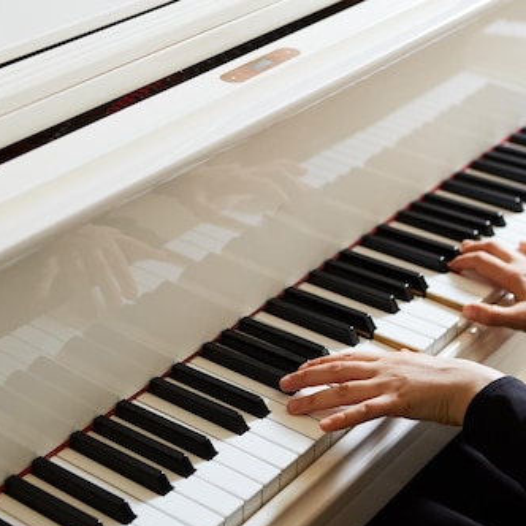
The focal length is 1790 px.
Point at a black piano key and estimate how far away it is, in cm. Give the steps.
Position in the image: (83, 490)
Opposite edges: (32, 463), (135, 517)
Apparent size = sqrt((135 - 32)^2 + (517 - 463)^2) = 116 px
Physical size: about 8.7 cm
Depth = focal length * physical size / apparent size = 1790 * 8.7 / 116 = 134.2 cm
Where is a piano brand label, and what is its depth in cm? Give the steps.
Position in the image: (259, 65)
Opposite edges: (224, 80), (298, 51)
Apparent size = sqrt((298 - 224)^2 + (80 - 51)^2) = 79 px
Physical size: about 6.7 cm
Depth = focal length * physical size / apparent size = 1790 * 6.7 / 79 = 151.8 cm
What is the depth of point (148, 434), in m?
1.41
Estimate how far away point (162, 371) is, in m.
1.48
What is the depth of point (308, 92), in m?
1.47
